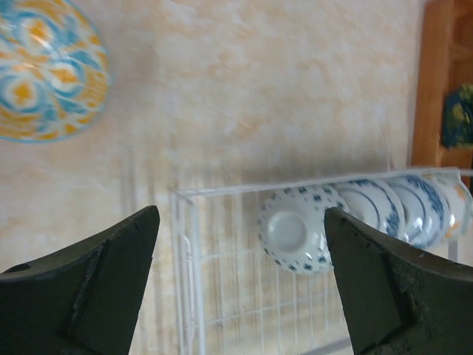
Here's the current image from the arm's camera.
Operator: which way to nudge the arm for the top bowl at (55,78), left or right
Robot: left
Operator: I want to know how far the top bowl at (55,78) is from the camera. Give it in centimeters. Digits only.
Robot: 26.6
